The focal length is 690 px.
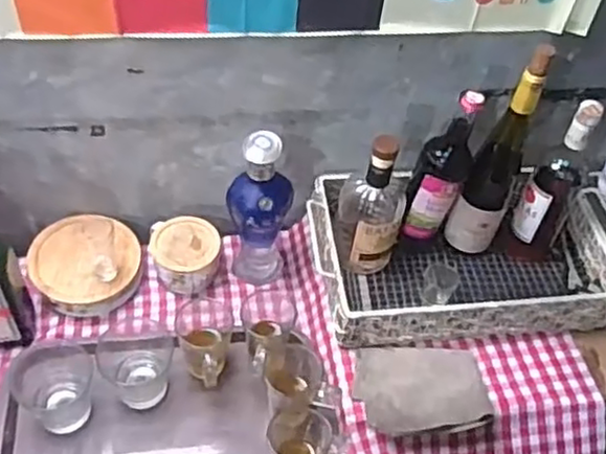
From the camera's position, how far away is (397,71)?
0.905 meters

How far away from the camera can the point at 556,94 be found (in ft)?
3.151

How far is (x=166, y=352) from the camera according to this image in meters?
0.875

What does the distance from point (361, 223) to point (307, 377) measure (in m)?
0.218

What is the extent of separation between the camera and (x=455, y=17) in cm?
85.4

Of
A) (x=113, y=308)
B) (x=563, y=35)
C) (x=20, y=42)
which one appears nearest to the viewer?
(x=20, y=42)

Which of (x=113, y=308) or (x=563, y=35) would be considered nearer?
(x=563, y=35)

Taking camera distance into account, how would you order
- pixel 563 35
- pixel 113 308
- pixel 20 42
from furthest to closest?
pixel 113 308
pixel 563 35
pixel 20 42

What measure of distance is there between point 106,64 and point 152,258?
0.992ft

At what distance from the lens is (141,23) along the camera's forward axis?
799 mm

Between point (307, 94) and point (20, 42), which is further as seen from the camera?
point (307, 94)

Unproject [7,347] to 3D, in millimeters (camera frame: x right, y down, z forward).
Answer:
(-400, 164, 937)

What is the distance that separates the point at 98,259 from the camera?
0.957 metres

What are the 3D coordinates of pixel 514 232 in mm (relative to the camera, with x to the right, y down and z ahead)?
(312, 9, 1015)

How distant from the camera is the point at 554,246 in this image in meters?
1.051

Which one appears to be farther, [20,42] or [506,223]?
[506,223]

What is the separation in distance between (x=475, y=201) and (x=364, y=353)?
0.268m

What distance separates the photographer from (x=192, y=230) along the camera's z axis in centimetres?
100.4

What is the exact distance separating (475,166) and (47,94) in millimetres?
570

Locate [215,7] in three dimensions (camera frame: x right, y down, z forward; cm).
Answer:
(-10.2, -25.4, 79.9)

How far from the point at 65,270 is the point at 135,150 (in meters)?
0.196

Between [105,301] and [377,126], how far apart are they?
1.500 ft

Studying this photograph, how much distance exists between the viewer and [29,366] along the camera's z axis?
36.05 inches
